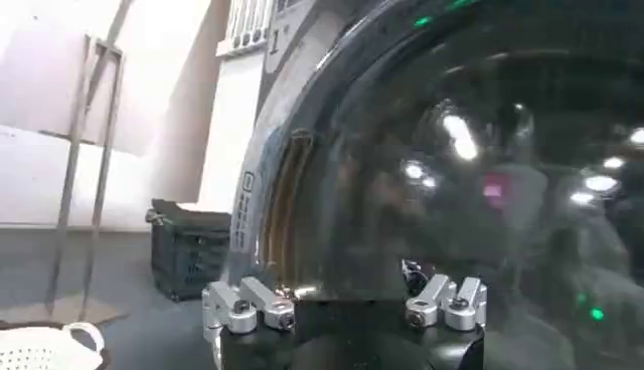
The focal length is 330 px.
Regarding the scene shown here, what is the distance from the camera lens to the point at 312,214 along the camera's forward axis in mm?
332

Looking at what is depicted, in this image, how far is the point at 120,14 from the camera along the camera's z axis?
1.33m

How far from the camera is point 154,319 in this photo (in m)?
1.32

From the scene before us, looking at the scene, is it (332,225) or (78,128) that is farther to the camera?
(78,128)

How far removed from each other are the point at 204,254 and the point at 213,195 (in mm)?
560

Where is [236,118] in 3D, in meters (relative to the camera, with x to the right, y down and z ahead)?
(-0.543, -0.448, 2.032)

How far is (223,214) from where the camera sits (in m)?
1.75

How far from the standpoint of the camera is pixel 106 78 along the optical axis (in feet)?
4.49

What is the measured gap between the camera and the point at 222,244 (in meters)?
1.70

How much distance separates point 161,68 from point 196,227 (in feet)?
2.53

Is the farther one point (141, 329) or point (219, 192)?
point (219, 192)

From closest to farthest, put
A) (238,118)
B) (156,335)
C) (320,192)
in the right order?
1. (320,192)
2. (156,335)
3. (238,118)

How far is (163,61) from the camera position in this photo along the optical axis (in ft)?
5.12

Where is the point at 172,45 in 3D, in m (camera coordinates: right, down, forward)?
(-0.727, -0.690, 1.566)

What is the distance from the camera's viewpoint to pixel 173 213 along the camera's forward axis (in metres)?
1.61

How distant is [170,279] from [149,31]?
3.661 feet

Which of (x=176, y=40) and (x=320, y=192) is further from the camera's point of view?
(x=176, y=40)

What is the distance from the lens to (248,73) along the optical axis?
2.01 metres

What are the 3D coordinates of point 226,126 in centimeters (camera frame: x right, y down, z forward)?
(-62.7, -41.3, 210.6)

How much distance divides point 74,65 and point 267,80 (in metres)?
1.22

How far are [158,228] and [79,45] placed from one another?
33.35 inches

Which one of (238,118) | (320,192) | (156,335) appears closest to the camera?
(320,192)

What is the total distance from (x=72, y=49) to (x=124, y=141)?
1.420 feet
